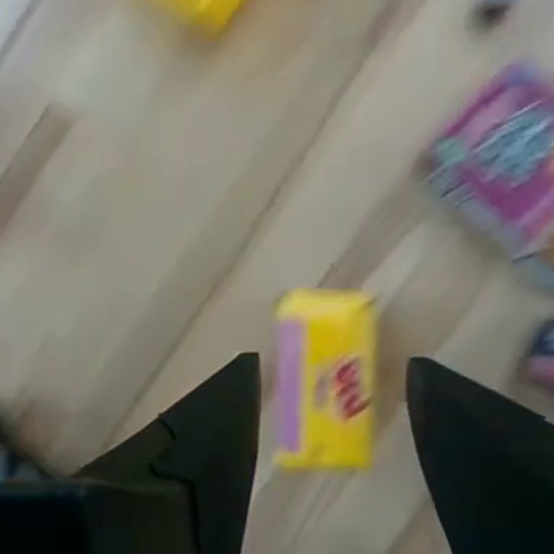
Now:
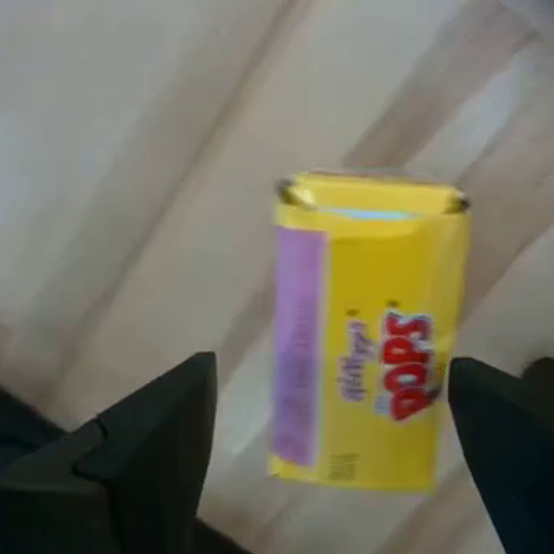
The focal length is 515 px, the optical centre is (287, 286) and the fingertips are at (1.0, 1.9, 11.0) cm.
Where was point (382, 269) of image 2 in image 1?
[333, 337]
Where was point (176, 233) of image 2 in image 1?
[199, 339]
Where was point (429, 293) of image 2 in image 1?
[359, 348]
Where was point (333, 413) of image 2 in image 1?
[310, 420]
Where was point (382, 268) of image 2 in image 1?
[333, 336]
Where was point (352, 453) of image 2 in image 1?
[324, 440]
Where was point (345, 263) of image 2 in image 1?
[315, 334]
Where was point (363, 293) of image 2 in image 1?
[324, 350]
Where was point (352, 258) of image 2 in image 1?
[318, 332]
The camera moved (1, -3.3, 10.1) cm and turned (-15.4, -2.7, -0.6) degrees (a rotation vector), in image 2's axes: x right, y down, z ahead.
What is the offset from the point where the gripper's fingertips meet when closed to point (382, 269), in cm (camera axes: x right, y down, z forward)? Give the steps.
Match in image 1: (333, 337)
Lens distortion: small
With the camera's turn undone = (333, 337) rotated by (15.4, 2.7, 0.6) degrees = (358, 198)
Shift in y = 198 − 269 = -71 px
Pixels from centre = 198 − 286 = -88 px
Depth = (focal length × move down − pixels from centre × move ahead) / shift = (515 × (-3.3) − (-88) × 10.1) / (-71) = (-1699.5 − (-888.8)) / (-71) = -810.7 / (-71) = 11.4 cm
Right of the camera = (x − centre x) × depth / focal length = (382 − 287) × 11.4 / 515 = 2.1 cm
Down from the camera = (y − centre y) × depth / focal length = (269 − 286) × 11.4 / 515 = -0.4 cm
From the fingertips = (right, down, depth) − fingertips = (2.1, -0.4, 11.4) − (1.0, 1.9, 11.0) = (1.1, -2.3, 0.4) cm
Between the fingers? no
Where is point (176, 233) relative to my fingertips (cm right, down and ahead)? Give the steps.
Match in image 1: (199, 339)
Lens distortion: small
With the camera's turn undone = (199, 339) rotated by (15.4, 2.7, 0.6) degrees = (223, 199)
Shift in x = 223 − 176 = 47 px
Pixels from centre = 223 − 287 = -64 px
Depth = (focal length × move right − pixels from centre × move ahead) / shift = (515 × 1 − (-64) × 10.1) / 47 = (515 − (-646.4)) / 47 = 1161.4 / 47 = 24.7 cm
Right of the camera = (x − centre x) × depth / focal length = (176 − 287) × 24.7 / 515 = -5.3 cm
Down from the camera = (y − centre y) × depth / focal length = (233 − 286) × 24.7 / 515 = -2.5 cm
From the fingertips = (right, down, depth) − fingertips = (-5.3, -2.5, 24.7) − (1.0, 1.9, 11.0) = (-6.3, -4.4, 13.7) cm
Between the fingers? no
